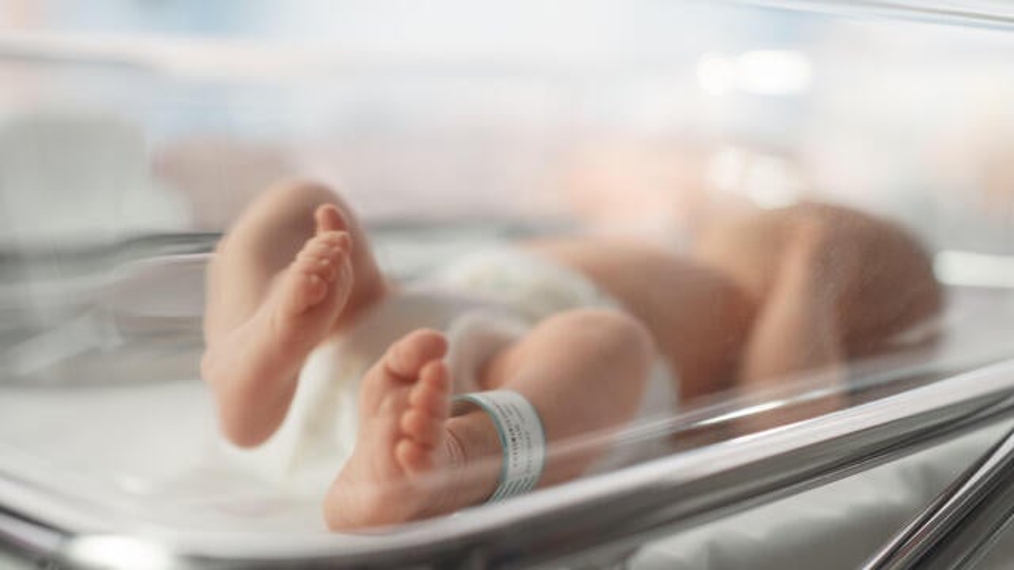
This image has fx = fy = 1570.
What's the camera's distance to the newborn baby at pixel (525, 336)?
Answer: Roughly 639mm from the viewpoint.
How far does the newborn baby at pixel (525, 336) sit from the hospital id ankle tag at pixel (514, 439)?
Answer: Roughly 95mm.
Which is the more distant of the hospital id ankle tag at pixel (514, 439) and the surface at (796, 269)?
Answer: Probably the surface at (796, 269).
